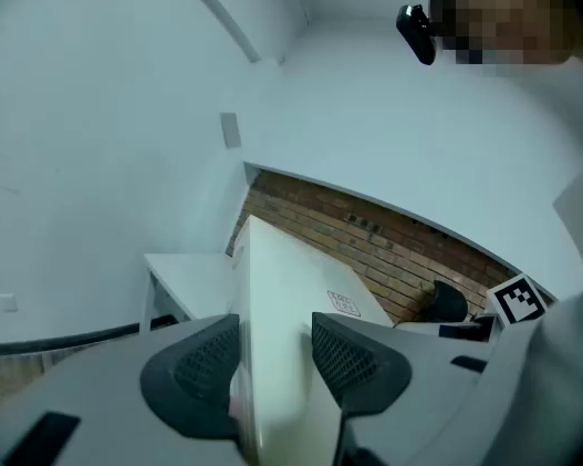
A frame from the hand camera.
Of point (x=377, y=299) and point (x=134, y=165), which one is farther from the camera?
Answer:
point (x=377, y=299)
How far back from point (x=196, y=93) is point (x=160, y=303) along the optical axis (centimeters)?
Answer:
21.9
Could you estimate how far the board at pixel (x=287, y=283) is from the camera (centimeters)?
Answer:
12.9
